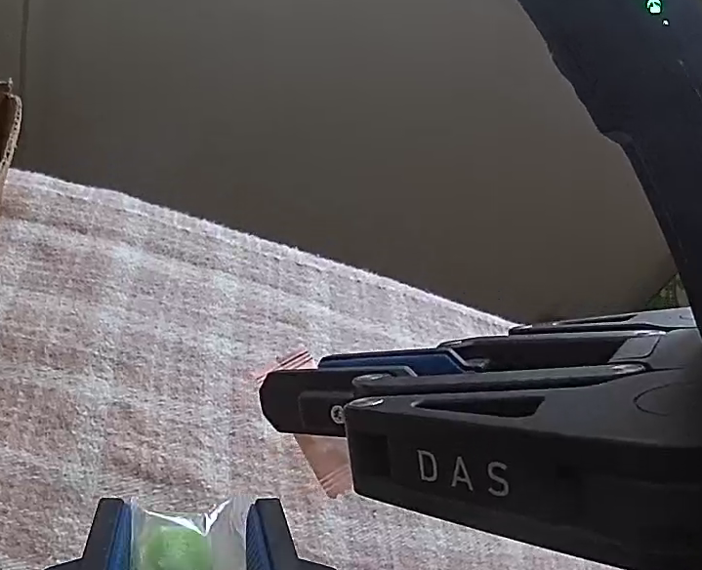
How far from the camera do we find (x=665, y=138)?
8.2 centimetres

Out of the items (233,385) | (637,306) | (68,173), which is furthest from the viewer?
(637,306)

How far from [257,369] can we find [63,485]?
101mm

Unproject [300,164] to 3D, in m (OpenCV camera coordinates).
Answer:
(-0.057, -0.146, 0.717)

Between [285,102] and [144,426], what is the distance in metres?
0.52

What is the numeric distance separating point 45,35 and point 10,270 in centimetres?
45.6

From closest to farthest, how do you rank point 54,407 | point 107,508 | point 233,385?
1. point 107,508
2. point 54,407
3. point 233,385

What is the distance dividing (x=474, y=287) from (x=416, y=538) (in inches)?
26.99

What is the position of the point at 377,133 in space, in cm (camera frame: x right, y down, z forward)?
(3.7, -18.0, 70.6)

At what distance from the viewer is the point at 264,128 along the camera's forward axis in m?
0.68

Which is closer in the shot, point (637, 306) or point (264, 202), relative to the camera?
point (264, 202)

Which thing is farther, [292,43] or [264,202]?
[264,202]

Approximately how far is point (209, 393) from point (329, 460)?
0.07 metres

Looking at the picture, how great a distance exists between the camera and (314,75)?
64.6cm

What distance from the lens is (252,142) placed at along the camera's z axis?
687mm

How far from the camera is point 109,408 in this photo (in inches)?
8.06

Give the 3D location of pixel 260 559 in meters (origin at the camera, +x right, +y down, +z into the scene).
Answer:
(-0.014, 0.048, 0.098)

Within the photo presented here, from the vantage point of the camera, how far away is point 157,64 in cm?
60.4

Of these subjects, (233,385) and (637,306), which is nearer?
(233,385)

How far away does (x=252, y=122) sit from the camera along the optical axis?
2.201ft

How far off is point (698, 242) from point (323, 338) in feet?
0.73

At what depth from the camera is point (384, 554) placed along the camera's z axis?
0.22 m

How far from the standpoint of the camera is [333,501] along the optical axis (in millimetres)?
227
